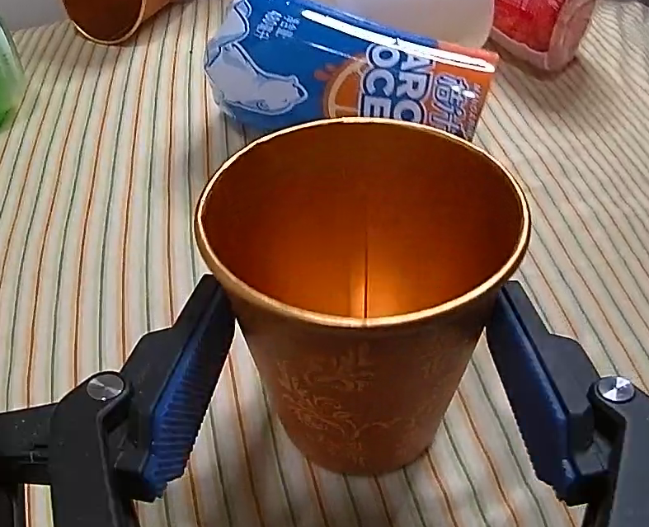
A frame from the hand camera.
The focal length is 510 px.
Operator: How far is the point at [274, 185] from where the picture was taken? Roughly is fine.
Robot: 13 cm
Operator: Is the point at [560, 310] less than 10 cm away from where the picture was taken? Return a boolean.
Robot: False
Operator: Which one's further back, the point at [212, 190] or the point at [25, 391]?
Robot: The point at [25, 391]
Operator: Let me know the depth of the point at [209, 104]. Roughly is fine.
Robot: 25 cm
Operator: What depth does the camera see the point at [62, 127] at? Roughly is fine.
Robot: 24 cm
